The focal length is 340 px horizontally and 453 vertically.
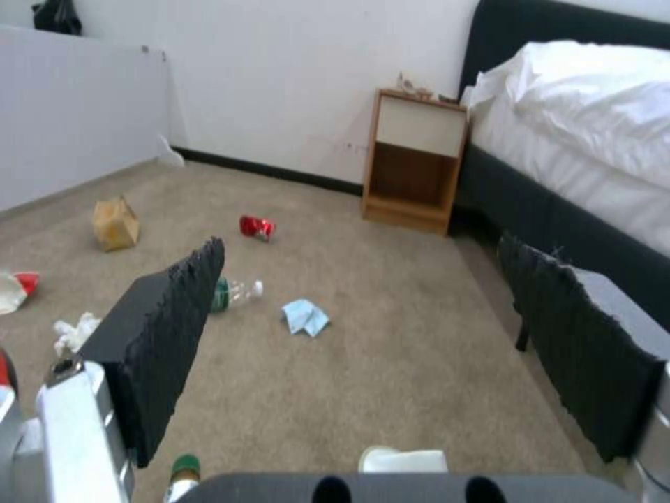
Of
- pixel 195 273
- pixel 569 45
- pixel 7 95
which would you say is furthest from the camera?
pixel 569 45

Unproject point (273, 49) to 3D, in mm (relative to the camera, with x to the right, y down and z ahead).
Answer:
(-323, -756, 1683)

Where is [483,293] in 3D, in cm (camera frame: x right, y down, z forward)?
(50.3, 10.7, 116.6)

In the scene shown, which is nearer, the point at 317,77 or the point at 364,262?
the point at 364,262

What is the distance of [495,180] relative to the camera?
119.3cm

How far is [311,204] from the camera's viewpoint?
1.599 metres

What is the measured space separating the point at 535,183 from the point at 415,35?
945mm

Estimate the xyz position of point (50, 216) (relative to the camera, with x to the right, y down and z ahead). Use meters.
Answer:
(-0.948, -0.087, 1.101)

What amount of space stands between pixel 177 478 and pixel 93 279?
610mm

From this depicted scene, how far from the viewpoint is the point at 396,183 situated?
1779mm

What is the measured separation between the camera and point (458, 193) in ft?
5.093

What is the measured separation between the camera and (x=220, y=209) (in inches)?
54.09

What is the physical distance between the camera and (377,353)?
824mm

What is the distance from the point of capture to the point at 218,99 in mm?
1757

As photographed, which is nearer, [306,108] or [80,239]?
[80,239]

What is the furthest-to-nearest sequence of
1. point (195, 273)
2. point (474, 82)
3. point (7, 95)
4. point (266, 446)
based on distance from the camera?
point (474, 82), point (7, 95), point (266, 446), point (195, 273)

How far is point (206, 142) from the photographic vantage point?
1.816 m

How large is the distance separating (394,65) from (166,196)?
1152 mm

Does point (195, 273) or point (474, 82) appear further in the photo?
point (474, 82)

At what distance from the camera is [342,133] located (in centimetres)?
176.7

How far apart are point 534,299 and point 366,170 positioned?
1567mm

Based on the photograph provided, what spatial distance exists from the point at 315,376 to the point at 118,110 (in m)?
1.301

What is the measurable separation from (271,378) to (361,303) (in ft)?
1.204
